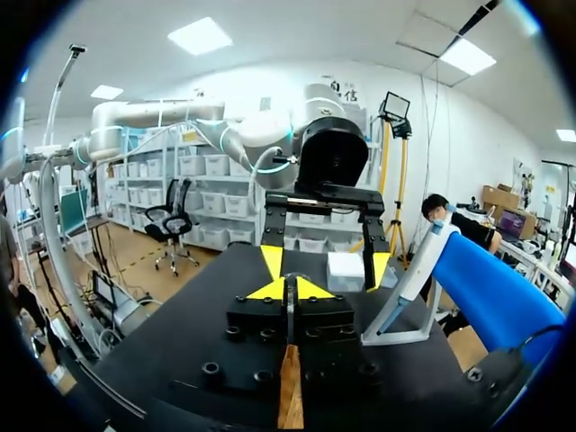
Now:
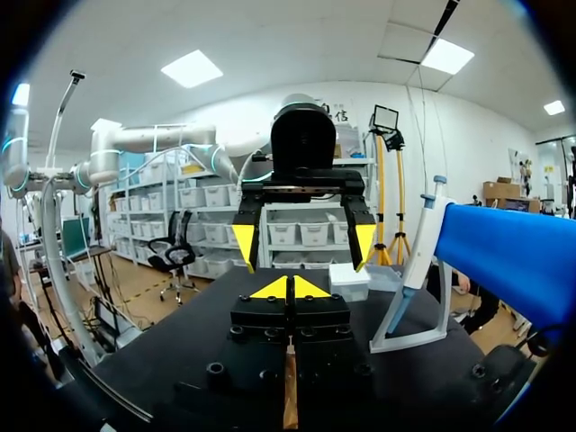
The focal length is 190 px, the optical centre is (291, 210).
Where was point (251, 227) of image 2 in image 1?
[280, 248]
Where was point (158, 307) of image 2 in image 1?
[153, 276]
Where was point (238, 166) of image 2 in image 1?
[253, 156]
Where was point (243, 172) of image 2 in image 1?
[258, 164]
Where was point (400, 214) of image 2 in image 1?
[397, 202]
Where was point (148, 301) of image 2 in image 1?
[144, 269]
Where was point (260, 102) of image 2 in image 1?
[268, 71]
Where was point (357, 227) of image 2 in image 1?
[375, 254]
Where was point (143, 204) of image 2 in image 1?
[141, 171]
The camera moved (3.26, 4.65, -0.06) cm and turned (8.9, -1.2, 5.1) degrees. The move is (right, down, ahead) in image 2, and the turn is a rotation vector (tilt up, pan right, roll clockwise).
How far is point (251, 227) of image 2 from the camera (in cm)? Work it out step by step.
In image 1: (280, 248)
Lens distortion: small
Without the rotation = (280, 248) rotated by (-8.9, 1.2, -5.1) degrees = (289, 281)
Shift in y = 281 - 227 = 54 px
Pixels from centre = 281 - 210 = 71 px
Depth = (focal length · move down - pixels from centre · move ahead) / shift = (190 · 4.65 - 71 · (-0.06)) / 54 = (883.5 - (-4.26)) / 54 = 887.76 / 54 = 16.4 cm
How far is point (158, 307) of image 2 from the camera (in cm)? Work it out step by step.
In image 1: (153, 276)
Lens distortion: too large to triangulate
Depth ≈ 139.8 cm
